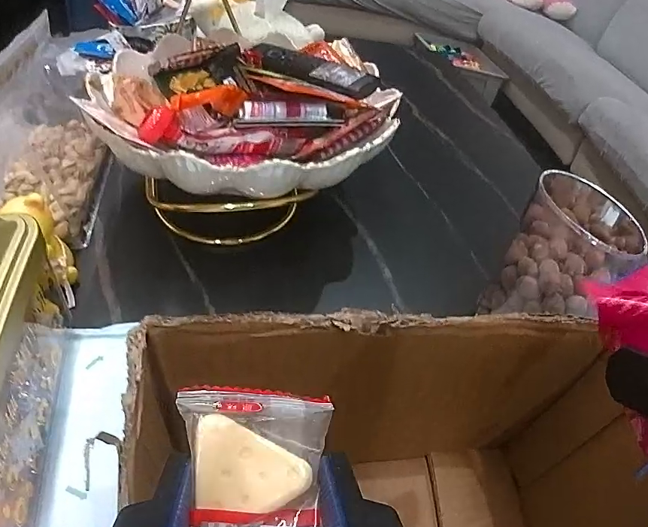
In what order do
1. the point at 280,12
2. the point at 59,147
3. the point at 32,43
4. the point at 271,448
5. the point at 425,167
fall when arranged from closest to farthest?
1. the point at 271,448
2. the point at 32,43
3. the point at 59,147
4. the point at 425,167
5. the point at 280,12

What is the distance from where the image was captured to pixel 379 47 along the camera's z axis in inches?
33.54

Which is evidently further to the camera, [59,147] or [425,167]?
[425,167]

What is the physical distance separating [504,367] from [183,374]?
0.147m

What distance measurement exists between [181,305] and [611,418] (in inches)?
12.09

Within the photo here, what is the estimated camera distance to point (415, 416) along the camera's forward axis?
0.756ft

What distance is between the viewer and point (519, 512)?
0.261 metres

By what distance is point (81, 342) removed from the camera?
0.304m

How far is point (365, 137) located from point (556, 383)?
23.5 centimetres

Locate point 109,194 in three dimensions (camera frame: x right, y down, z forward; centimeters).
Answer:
(-21.3, -7.7, 43.1)

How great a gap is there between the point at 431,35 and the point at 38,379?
1795 mm

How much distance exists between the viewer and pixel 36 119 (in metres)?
0.349

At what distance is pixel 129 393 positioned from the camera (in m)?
0.134

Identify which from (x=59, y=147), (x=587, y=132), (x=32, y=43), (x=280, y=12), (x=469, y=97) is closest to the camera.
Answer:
(x=32, y=43)

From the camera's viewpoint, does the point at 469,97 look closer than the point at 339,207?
No

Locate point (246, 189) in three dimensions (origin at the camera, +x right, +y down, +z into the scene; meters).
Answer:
(-0.054, -0.054, 0.325)

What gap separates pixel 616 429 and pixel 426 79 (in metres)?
0.703

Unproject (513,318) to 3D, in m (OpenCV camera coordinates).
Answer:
(0.082, 0.021, 0.187)

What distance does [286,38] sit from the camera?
48.7cm

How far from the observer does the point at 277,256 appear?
401mm

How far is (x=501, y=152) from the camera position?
625 mm

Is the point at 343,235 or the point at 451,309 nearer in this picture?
the point at 451,309

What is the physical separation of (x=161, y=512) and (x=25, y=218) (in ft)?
0.804
